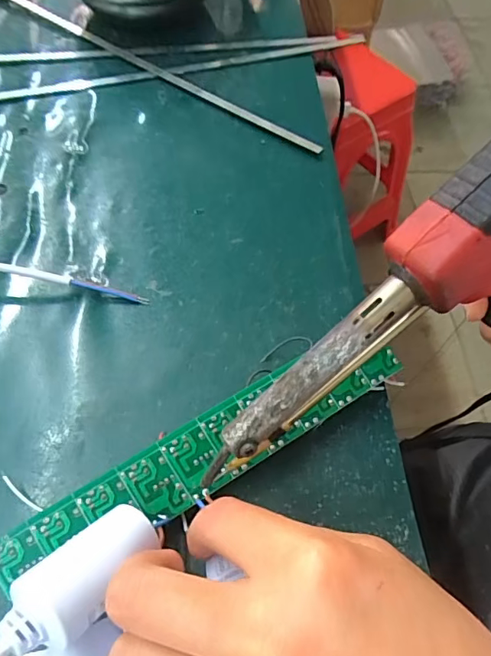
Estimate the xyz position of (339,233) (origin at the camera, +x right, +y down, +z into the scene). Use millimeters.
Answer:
(55, -52, 287)

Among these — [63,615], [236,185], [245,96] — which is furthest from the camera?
[245,96]

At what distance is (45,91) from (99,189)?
4.26 inches

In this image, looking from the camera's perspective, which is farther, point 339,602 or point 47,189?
point 47,189

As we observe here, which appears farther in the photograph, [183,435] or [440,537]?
[440,537]

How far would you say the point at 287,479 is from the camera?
0.208 m

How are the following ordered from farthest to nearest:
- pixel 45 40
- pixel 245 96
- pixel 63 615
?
pixel 45 40
pixel 245 96
pixel 63 615

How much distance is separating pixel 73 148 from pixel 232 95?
0.369 feet

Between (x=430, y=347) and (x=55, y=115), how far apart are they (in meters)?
0.981

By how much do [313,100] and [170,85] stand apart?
0.099 meters

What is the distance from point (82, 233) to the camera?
0.291 meters

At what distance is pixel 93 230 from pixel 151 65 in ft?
0.515

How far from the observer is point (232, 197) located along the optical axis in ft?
1.002

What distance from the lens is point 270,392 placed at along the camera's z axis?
17.3cm

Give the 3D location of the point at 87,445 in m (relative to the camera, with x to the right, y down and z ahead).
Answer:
(-0.072, 0.054, 0.219)

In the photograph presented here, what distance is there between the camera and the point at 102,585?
0.475ft

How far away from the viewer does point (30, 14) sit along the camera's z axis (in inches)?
16.79

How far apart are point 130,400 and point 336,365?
0.109 m

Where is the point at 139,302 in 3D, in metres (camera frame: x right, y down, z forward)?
(-0.055, -0.011, 0.263)

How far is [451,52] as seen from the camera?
155.2cm

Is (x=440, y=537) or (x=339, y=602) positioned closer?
(x=339, y=602)

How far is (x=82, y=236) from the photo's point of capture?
29.0 cm

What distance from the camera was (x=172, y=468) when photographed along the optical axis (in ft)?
0.647
